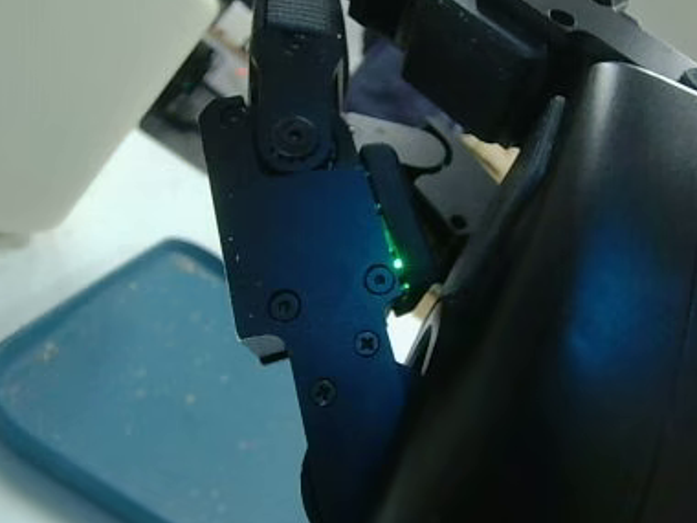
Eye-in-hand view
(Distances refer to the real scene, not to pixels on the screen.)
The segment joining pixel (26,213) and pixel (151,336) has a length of 89 mm.
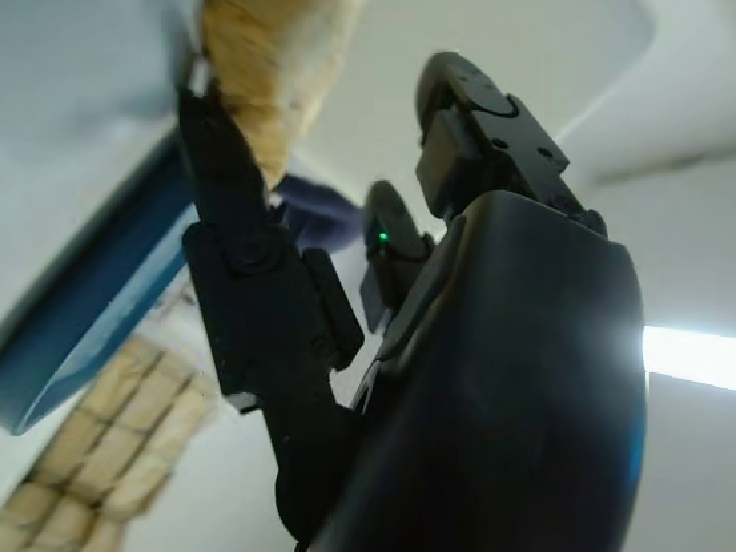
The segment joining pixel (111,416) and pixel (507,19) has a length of 3575 mm.
